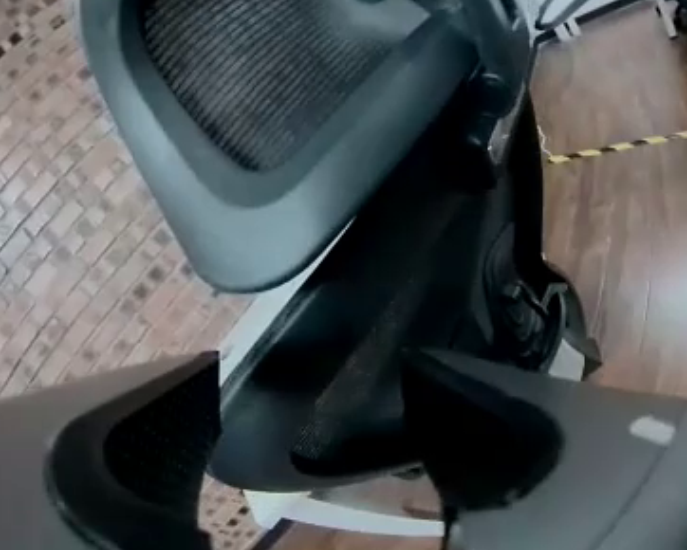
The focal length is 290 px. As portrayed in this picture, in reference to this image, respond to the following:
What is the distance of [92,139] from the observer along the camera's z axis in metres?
0.572

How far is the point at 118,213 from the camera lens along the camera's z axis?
655 mm

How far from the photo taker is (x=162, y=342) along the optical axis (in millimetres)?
774

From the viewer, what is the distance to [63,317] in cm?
60.5

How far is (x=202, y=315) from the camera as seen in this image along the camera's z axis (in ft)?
2.731

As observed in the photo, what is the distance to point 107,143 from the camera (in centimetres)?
59.8

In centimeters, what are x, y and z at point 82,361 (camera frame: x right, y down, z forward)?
(-73.7, 28.8, 64.5)

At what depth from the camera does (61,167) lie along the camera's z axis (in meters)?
0.540

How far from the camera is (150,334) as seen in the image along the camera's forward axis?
2.473 feet

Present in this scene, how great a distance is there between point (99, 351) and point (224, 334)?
0.385 meters

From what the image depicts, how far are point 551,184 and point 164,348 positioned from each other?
1869 millimetres

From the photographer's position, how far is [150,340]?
75.5 cm

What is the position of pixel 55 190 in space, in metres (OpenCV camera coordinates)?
(-0.791, -0.195, 0.543)

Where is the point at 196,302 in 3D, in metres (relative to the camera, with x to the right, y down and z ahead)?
(-0.444, 0.096, 0.817)
